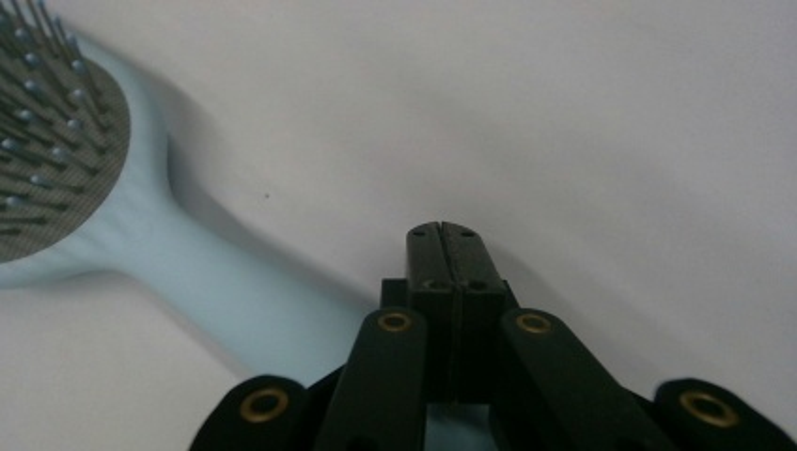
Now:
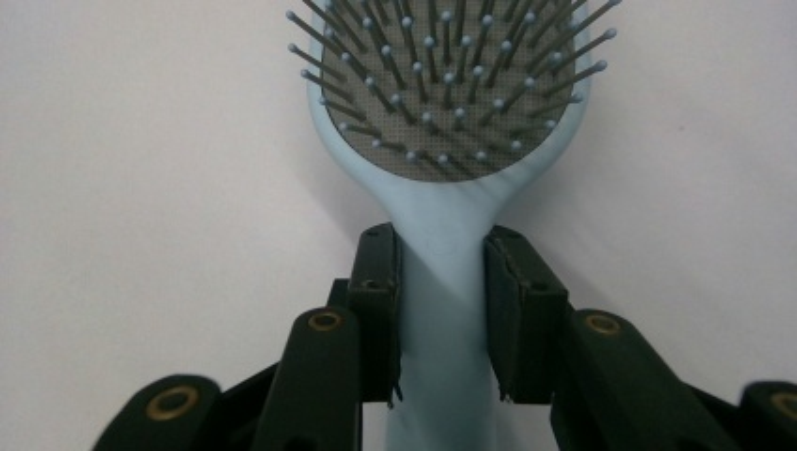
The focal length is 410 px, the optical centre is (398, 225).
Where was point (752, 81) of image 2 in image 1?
[336, 142]
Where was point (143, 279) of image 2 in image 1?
out of view
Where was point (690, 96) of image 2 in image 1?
[277, 163]
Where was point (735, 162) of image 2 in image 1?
[317, 224]
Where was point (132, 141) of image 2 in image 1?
out of view
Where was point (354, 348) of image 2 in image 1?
on the gripper
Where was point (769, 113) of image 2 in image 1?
[350, 171]
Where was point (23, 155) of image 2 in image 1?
out of view
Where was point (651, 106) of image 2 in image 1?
[237, 177]
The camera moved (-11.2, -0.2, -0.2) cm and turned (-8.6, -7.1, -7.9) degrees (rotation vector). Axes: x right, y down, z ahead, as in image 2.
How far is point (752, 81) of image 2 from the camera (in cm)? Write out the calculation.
In image 1: (336, 142)
Lens distortion: small
Corrected for the turn = (336, 142) rotated by (8.6, 7.1, 7.9) degrees = (402, 72)
Shift in x = 402 − 752 = -350 px
Pixels from centre = 402 − 398 = 4 px
Depth = (focal length × move right − pixels from centre × move ahead) ÷ shift = (410 × (-11.2) − 4 × (-0.2)) ÷ (-350) = (-4592 − (-0.8)) ÷ (-350) = -4591.2 ÷ (-350) = 13.1 cm
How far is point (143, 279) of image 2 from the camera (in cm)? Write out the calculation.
In image 1: out of view, so can't triangulate
Depth by eye ≈ 13.1 cm
